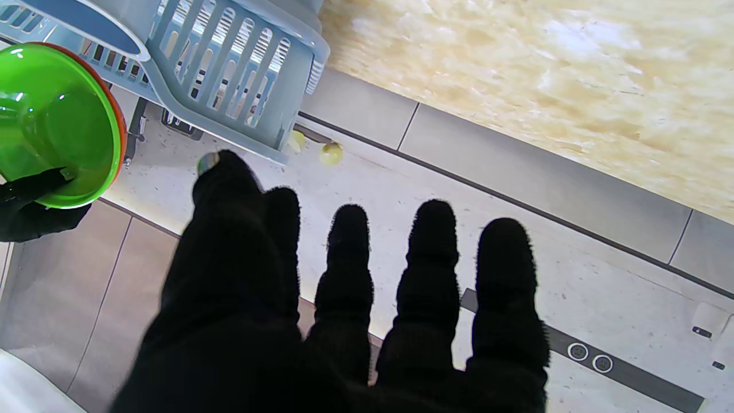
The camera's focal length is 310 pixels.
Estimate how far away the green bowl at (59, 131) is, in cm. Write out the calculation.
Actual size ~ 18.2 cm
Edge pixels: (60, 52), (60, 207)
Size in pixels = 207 - 52 = 155 px
Distance = focal length * actual size / size in pixels = 310 * 18.2 / 155 = 36.4 cm
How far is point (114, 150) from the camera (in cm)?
37.5
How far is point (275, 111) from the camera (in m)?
0.341
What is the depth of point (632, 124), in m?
0.332
